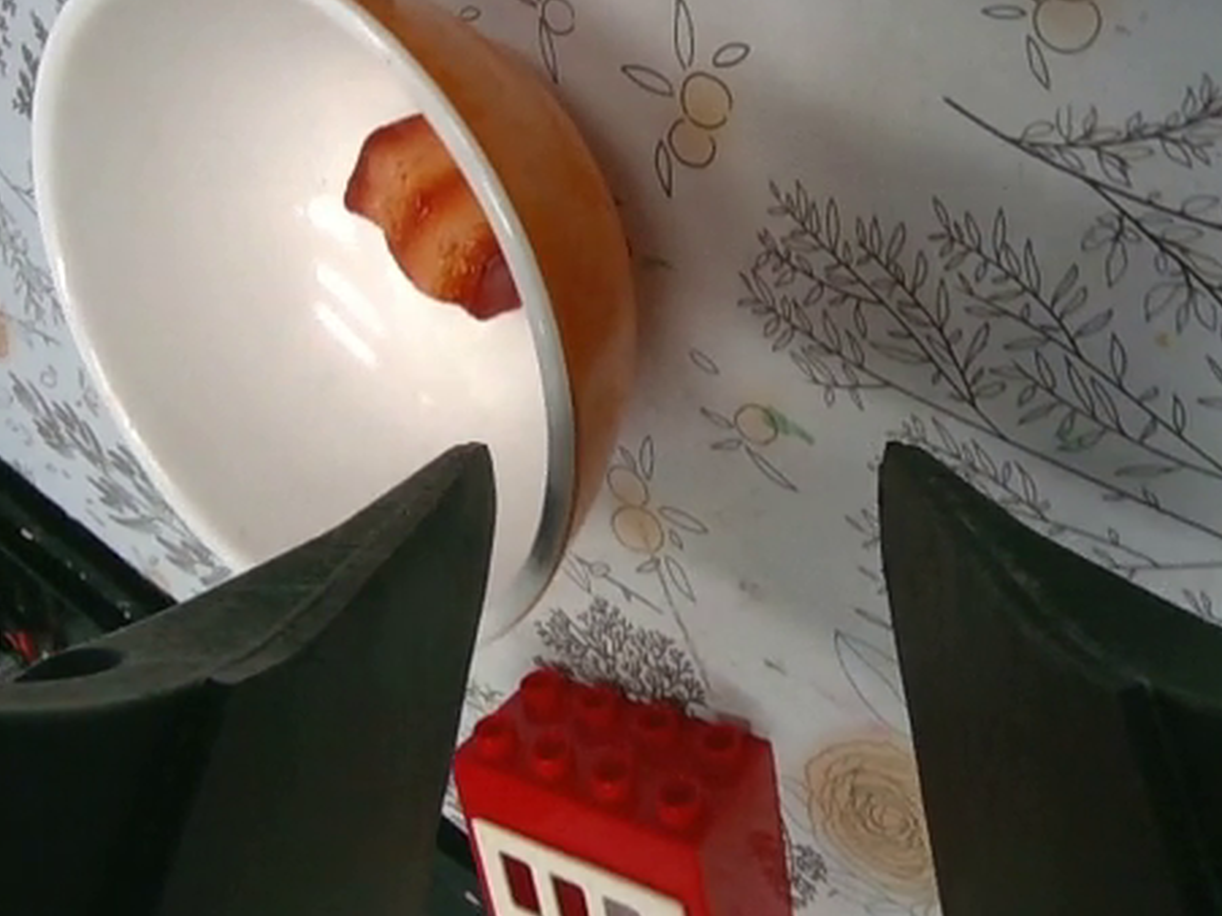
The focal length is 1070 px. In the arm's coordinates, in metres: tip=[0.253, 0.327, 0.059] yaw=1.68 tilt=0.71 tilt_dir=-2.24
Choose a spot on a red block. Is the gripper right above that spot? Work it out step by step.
Red block: pixel (624, 822)
Going straight down, the gripper lands at: (815, 363)
Error right in the image: about -0.023 m
Error up in the image: about -0.092 m
Image right, in the arm's axes = (cos(yaw), sin(yaw)) = (cos(1.68), sin(1.68)) = (-0.109, 0.994)
Image up, in the arm's axes = (-sin(yaw), cos(yaw)) = (-0.994, -0.109)
Move = error right * image right + error up * image up = -0.023 * (-0.109, 0.994) + (-0.092) * (-0.994, -0.109) = (0.094, -0.013) m
New position = tip + move = (0.253, 0.327) + (0.094, -0.013) = (0.347, 0.314) m
Distance to move = sqrt(0.094^2 + (-0.013)^2) = 0.095 m
Lined up (within 0.02 m)? 0.095 >= 0.02, so no
